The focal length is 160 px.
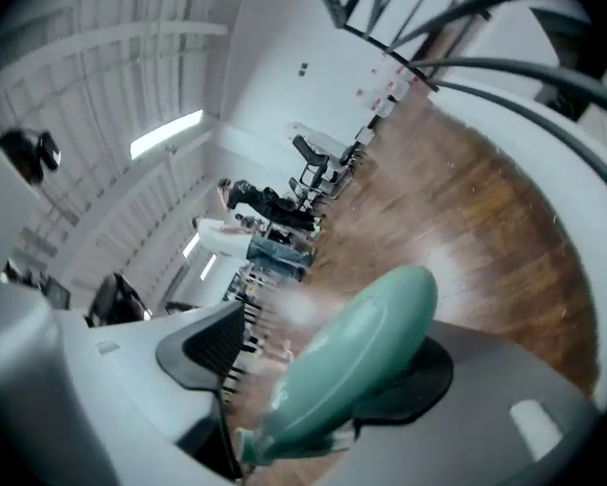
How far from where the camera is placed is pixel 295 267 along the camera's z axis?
1812 mm

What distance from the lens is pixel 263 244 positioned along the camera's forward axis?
5.380 feet

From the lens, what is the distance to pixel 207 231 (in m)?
1.571

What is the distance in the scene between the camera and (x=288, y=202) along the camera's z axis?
6.091ft
